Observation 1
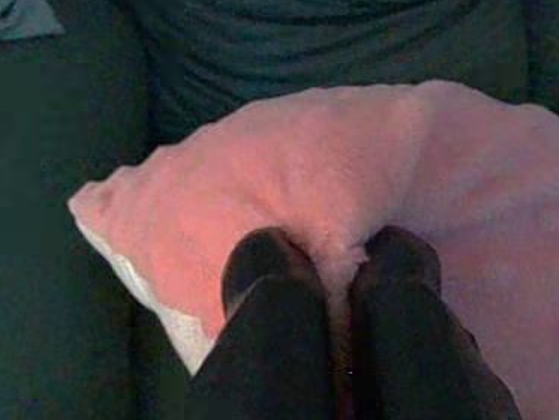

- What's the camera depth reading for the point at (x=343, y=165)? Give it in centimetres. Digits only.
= 10.2
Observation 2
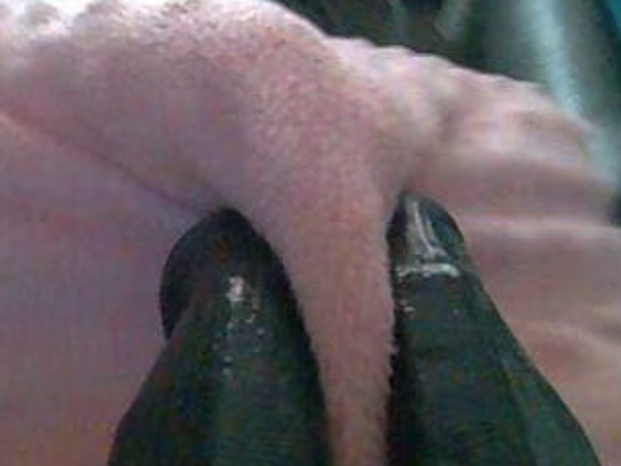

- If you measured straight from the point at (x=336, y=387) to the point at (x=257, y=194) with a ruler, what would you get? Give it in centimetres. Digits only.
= 2.0
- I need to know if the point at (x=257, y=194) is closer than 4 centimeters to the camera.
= no
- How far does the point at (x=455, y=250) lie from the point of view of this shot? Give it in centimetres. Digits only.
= 7.6
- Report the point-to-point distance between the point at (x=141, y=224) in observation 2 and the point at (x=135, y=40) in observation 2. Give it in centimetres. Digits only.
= 2.3
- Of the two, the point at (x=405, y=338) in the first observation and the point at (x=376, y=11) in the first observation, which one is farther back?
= point at (x=376, y=11) in the first observation
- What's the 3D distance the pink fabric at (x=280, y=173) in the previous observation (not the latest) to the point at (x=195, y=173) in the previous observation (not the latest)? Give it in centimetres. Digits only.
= 3.6
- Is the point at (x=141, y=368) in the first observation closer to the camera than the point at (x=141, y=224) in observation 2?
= no
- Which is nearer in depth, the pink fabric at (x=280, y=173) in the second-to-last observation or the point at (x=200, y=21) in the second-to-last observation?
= pink fabric at (x=280, y=173) in the second-to-last observation
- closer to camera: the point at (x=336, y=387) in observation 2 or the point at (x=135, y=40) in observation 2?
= point at (x=336, y=387) in observation 2
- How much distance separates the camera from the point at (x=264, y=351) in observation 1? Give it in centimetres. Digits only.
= 6.4
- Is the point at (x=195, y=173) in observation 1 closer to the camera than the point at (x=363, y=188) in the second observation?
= no
